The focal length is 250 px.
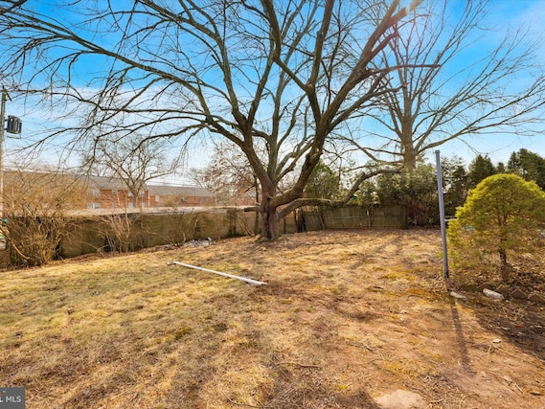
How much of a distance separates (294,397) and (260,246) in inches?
239

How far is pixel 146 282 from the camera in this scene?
3983 mm

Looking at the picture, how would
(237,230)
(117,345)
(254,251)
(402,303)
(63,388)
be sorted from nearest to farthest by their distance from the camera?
(63,388) → (117,345) → (402,303) → (254,251) → (237,230)

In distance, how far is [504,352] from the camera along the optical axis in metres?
1.91

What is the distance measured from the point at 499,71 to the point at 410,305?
37.4ft

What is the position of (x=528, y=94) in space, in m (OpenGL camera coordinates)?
(9.12, 3.93, -9.34)

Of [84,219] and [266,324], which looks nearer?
[266,324]

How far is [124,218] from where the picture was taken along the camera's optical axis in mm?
7858

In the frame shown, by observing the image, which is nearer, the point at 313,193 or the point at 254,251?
the point at 254,251

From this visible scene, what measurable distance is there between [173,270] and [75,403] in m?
3.43

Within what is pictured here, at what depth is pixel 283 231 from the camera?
1215cm

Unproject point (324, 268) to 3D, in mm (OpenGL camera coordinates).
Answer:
(915, -1150, -4560)

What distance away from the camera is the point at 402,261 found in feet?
15.9

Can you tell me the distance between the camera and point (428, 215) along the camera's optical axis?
1074 centimetres

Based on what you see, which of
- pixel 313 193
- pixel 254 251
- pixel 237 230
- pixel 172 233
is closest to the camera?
pixel 254 251

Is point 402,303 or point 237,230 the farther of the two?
point 237,230

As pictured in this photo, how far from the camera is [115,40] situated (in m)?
3.91

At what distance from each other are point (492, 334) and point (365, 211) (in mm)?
9919

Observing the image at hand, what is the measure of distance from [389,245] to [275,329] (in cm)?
544

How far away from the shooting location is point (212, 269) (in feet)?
15.6

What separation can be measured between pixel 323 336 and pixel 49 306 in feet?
10.8

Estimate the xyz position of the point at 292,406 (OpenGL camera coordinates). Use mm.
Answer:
(106, -1088, -1367)

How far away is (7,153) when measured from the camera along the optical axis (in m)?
4.01
